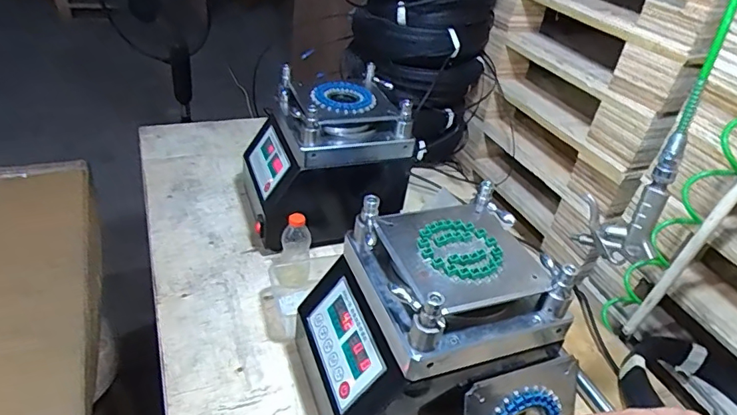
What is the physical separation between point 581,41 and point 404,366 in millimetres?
1047

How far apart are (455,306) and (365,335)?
137 mm

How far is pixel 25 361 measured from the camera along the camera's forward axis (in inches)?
34.89

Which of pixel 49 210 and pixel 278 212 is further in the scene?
pixel 49 210

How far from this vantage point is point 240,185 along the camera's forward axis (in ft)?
3.71

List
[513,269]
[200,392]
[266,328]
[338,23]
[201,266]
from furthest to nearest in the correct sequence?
[338,23] > [201,266] > [266,328] > [200,392] > [513,269]

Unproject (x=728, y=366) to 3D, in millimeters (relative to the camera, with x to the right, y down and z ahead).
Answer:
(618, 273, 859)

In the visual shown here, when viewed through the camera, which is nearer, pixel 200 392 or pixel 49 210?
pixel 200 392

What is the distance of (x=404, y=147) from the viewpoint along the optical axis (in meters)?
0.92

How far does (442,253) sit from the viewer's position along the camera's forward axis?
605mm

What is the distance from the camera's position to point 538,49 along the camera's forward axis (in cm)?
116.7

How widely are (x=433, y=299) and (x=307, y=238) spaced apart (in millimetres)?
404

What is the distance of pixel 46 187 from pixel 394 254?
1041mm

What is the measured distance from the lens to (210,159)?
120.5cm

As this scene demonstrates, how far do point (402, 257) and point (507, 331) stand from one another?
0.15 m

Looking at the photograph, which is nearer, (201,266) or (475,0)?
(201,266)

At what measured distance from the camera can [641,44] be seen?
3.021 feet

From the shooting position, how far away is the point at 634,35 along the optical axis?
3.047ft

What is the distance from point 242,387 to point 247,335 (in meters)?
0.09

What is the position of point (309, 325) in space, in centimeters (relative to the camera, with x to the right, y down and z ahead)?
(-8.2, 16.5, 70.0)

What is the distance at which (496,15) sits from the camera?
1.23 meters

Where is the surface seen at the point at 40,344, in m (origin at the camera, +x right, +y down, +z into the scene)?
(-0.603, 0.253, 0.921)

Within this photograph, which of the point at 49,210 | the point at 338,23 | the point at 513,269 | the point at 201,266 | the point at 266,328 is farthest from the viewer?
the point at 338,23
